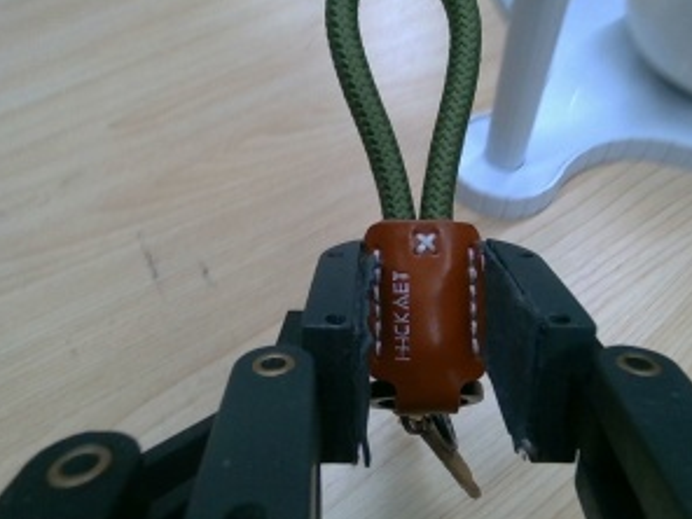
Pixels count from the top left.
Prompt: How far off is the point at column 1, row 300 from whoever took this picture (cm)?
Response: Approx. 23.7 cm

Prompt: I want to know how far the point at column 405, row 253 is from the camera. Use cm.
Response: Approx. 9.6 cm

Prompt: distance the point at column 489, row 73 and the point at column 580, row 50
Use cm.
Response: Approx. 5.2 cm

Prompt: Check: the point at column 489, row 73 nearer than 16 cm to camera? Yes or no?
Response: No

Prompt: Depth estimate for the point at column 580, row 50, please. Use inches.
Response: Approx. 11.0 in

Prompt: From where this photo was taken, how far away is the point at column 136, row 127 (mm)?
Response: Approx. 289 mm

